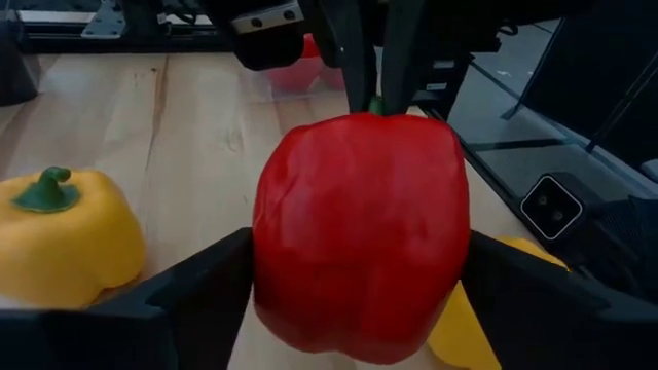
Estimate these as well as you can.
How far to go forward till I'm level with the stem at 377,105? Around 3.7 cm.
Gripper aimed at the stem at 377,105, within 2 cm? No.
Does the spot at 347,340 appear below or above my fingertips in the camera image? Below.
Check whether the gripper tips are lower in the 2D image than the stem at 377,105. Yes.
